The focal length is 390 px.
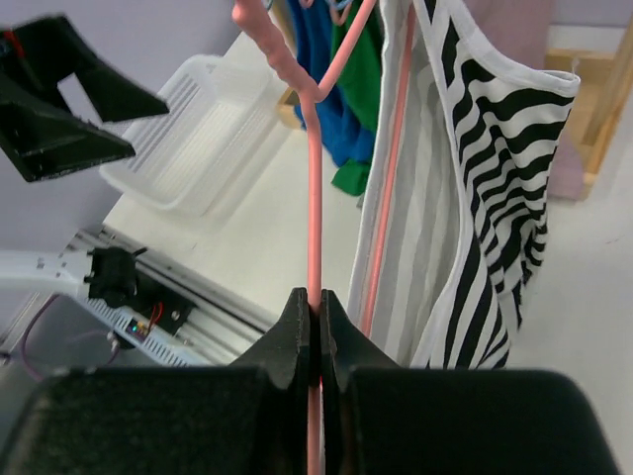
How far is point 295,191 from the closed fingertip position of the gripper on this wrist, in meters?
0.605

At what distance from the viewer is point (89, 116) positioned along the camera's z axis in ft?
2.651

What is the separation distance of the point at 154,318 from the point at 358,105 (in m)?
0.518

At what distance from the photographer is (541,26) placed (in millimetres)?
518

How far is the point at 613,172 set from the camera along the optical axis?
1.857 ft

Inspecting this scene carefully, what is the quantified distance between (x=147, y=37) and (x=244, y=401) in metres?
1.056

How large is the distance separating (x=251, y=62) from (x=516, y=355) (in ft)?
2.850

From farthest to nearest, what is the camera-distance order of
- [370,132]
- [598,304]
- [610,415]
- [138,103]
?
[370,132]
[598,304]
[610,415]
[138,103]

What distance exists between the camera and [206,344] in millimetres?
662

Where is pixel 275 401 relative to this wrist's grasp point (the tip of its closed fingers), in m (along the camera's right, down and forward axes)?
(-0.003, -0.001, -0.106)

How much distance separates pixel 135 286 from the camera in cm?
66.6

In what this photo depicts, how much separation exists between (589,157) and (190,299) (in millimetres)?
682

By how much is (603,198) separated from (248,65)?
67.3 cm

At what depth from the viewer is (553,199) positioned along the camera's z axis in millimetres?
577

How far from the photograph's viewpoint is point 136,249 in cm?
80.3

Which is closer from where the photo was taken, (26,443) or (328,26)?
(26,443)

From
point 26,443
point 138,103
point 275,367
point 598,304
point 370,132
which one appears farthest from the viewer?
point 370,132

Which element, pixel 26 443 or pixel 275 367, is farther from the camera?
pixel 275 367

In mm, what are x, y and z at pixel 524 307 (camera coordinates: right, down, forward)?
(279, 90, 526)

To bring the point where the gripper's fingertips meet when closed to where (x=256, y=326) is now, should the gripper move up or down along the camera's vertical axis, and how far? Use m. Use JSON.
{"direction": "down", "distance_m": 0.122}

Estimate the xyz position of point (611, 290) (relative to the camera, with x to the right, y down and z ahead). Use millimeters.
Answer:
(383, 64, 503)

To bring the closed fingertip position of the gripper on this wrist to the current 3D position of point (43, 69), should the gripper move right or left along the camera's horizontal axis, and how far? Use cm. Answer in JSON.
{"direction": "left", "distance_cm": 24.4}

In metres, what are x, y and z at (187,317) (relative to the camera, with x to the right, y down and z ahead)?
(-0.241, 0.136, 0.698)

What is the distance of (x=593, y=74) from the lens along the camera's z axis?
61.9cm

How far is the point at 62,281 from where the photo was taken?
0.590 meters

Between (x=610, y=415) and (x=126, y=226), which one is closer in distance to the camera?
(x=610, y=415)

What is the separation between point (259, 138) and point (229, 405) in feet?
2.708
